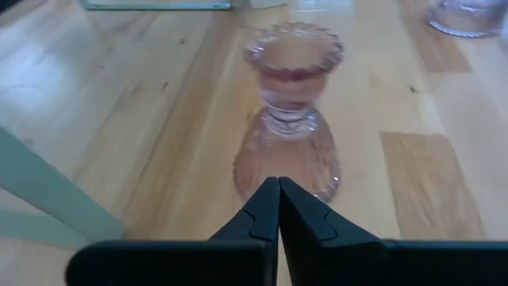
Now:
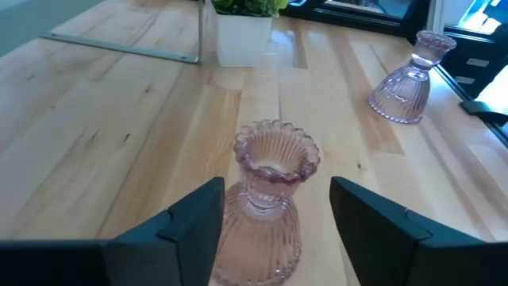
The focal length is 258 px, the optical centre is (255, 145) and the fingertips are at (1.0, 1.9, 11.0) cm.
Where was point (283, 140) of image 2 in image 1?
[305, 41]
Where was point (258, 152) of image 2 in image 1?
[278, 57]
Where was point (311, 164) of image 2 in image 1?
[335, 54]
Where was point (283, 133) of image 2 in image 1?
[305, 35]
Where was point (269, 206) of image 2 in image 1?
[297, 117]
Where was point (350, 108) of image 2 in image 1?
[403, 31]
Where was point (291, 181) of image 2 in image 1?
[317, 73]
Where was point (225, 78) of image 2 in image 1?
[258, 19]
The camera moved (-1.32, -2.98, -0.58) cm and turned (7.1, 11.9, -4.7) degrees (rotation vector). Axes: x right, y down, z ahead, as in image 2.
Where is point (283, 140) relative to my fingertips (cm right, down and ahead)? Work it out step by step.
Same point in image 1: (305, 41)
Lens distortion: small
With the camera's turn undone = (305, 41) rotated by (-7.1, -11.9, 4.7) degrees = (256, 80)
Disparity in y = 80 - 140 = -60 px
Pixels from centre = 80 - 145 = -65 px
Depth = (focal length * move down - pixels from centre * move ahead) / disparity = (258 * (-2.98) - (-65) * (-0.58)) / (-60) = (-768.84 - 37.7) / (-60) = -806.54 / (-60) = 13.4 cm
Right of the camera = (x - centre x) * depth / focal length = (283 - 255) * 13.4 / 258 = 1.5 cm
Down from the camera = (y - centre y) * depth / focal length = (140 - 145) * 13.4 / 258 = -0.3 cm
From the fingertips = (right, down, depth) - fingertips = (1.5, -0.3, 13.4) - (1.0, 1.9, 11.0) = (0.5, -2.2, 2.4) cm
Between the fingers? no
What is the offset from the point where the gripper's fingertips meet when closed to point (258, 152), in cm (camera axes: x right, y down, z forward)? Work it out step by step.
Same point in image 1: (278, 57)
Lens distortion: small
With the camera's turn undone = (278, 57) rotated by (-7.1, -11.9, 4.7) degrees = (230, 91)
Disparity in y = 91 - 152 = -61 px
Pixels from centre = 91 - 145 = -54 px
Depth = (focal length * move down - pixels from centre * move ahead) / disparity = (258 * (-2.98) - (-54) * (-0.58)) / (-61) = (-768.84 - 31.32) / (-61) = -800.16 / (-61) = 13.1 cm
Right of the camera = (x - centre x) * depth / focal length = (258 - 255) * 13.1 / 258 = 0.2 cm
Down from the camera = (y - centre y) * depth / focal length = (152 - 145) * 13.1 / 258 = 0.4 cm
From the fingertips = (right, down, depth) - fingertips = (0.2, 0.4, 13.1) - (1.0, 1.9, 11.0) = (-0.8, -1.5, 2.1) cm
Between the fingers? no
